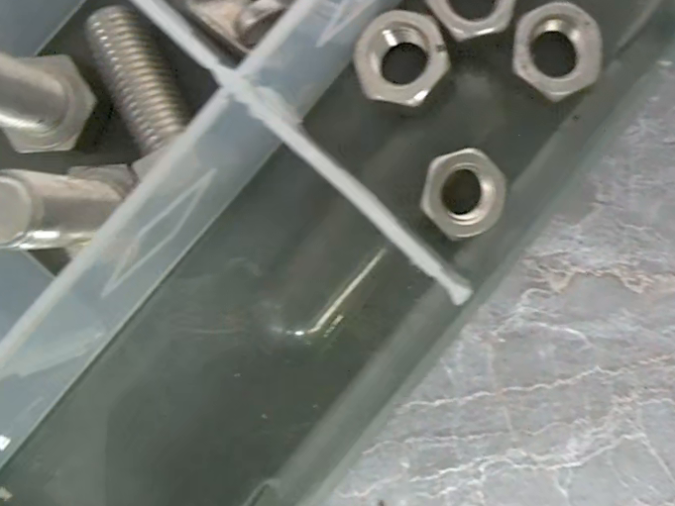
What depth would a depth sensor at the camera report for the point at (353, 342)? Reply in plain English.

The point at (353, 342) has a depth from the camera of 0.193 m.

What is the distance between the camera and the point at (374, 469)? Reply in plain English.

From the viewpoint of this photo, the point at (374, 469) is 0.195 m away.

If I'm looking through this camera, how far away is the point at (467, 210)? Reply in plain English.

The point at (467, 210) is at a depth of 0.181 m.

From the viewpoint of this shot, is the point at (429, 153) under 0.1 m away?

Nope.

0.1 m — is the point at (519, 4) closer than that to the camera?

Nope.

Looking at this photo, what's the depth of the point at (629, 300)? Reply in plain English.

The point at (629, 300) is at a depth of 0.181 m.

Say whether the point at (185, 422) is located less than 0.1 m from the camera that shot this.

Nope.

